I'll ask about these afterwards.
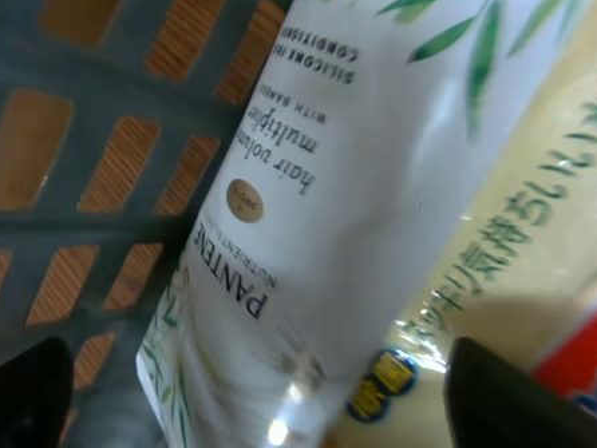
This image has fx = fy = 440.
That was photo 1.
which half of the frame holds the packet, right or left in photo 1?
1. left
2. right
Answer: 2
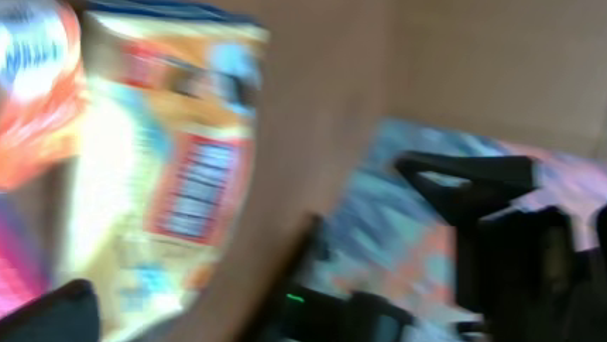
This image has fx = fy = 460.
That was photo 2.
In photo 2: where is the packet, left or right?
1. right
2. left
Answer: 2
